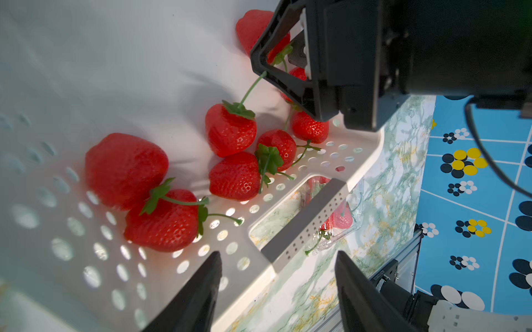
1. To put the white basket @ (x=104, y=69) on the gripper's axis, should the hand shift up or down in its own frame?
Up.
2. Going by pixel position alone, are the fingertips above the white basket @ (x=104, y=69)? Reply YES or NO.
NO.
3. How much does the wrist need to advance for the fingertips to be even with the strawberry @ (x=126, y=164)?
About 3.3 centimetres.
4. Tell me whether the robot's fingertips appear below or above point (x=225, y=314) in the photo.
Above.
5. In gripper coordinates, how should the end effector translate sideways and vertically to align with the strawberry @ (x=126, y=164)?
8.7 centimetres to the left and 3.5 centimetres up.
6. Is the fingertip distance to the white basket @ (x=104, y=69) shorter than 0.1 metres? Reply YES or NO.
NO.
